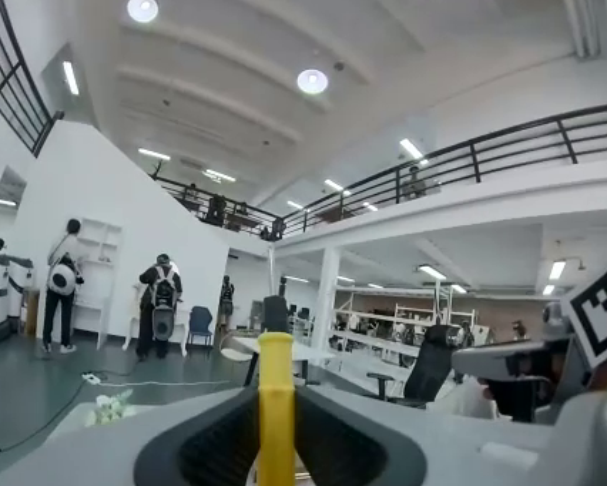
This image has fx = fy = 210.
> Quick one: the spot at (369,110) or the spot at (180,224), which is farther out from the camera?
spot at (369,110)
> what depth is the spot at (131,208) at
Answer in metres. Just the number.
3.01
> What's the depth to the spot at (421,104)? Answer in metres. Just the number.
3.96
> The spot at (211,96) and the spot at (200,315): which of them is farther from the lens?
spot at (211,96)
> I want to know how far the spot at (332,258) is from the camera. Answer in metres. Just the number.
4.39
